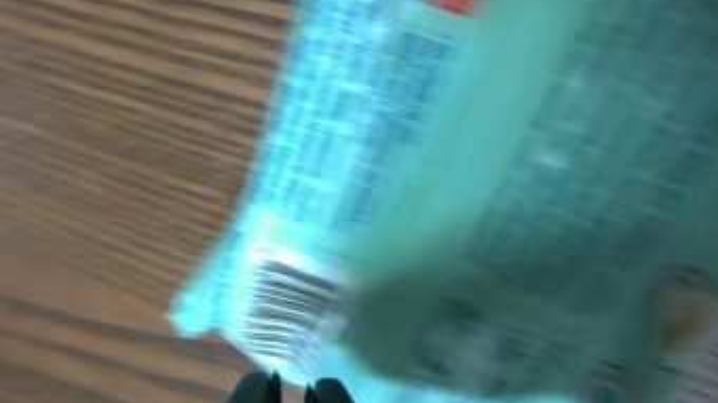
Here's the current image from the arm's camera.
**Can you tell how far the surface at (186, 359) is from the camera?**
The depth is 152 mm.

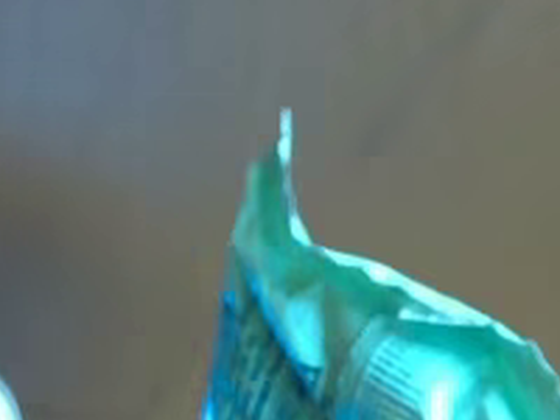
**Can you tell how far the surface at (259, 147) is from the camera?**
The depth is 294 mm.

